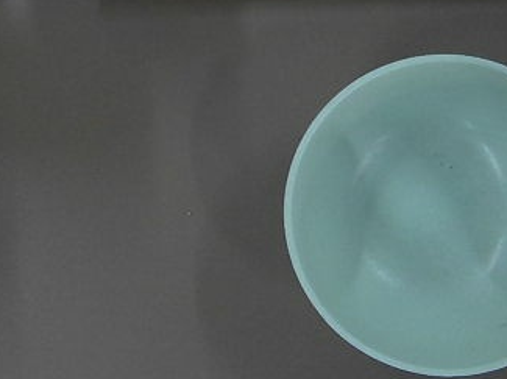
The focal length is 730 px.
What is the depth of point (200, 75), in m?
0.376
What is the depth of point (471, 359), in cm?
31.6
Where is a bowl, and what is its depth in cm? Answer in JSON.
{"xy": [450, 216], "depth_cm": 36.2}
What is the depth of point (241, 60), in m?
0.374
